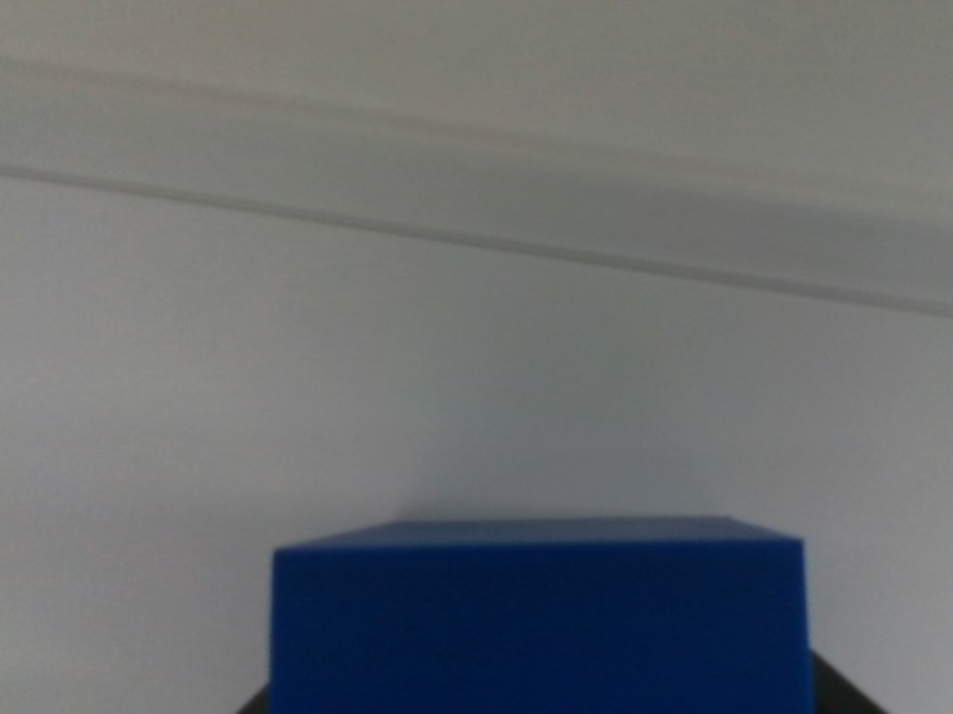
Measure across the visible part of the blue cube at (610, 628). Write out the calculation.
Actual size ≈ 5.1 cm
Edges: (271, 628), (807, 628)
Apparent size = 807 - 271 = 536 px
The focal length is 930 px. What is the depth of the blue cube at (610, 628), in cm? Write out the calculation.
Distance from the camera = focal length × actual size / apparent size = 930 × 5.1 / 536 = 8.8 cm
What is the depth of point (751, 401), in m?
0.149
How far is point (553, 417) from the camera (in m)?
0.150
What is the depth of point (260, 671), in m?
0.157
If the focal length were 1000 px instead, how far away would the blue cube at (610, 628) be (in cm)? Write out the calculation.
Distance from the camera = focal length × actual size / apparent size = 1000 × 5.1 / 536 = 9.5 cm
